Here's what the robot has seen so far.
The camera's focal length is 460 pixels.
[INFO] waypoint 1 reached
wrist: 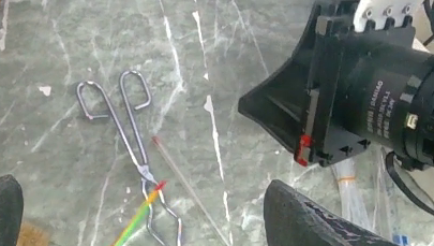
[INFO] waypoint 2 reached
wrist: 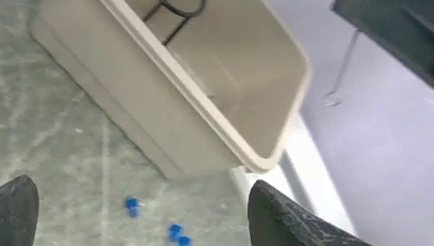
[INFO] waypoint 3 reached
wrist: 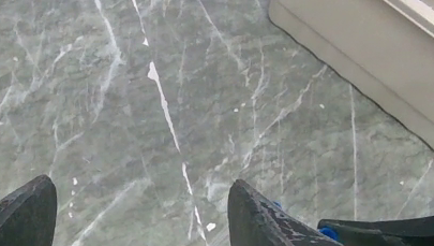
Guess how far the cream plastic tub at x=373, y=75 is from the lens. 474 mm
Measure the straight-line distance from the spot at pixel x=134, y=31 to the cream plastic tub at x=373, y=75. 244 mm
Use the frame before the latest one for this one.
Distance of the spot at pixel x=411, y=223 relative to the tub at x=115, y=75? 573 mm
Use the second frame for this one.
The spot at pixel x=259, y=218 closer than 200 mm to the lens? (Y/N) Y
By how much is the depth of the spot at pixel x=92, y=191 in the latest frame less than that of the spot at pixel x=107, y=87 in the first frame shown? 86 mm
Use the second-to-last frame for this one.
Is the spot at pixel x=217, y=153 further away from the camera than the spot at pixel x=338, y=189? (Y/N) N
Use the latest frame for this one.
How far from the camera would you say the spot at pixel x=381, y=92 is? 491 mm
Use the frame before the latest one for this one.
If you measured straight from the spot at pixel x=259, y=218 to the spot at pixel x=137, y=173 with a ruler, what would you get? 408 mm
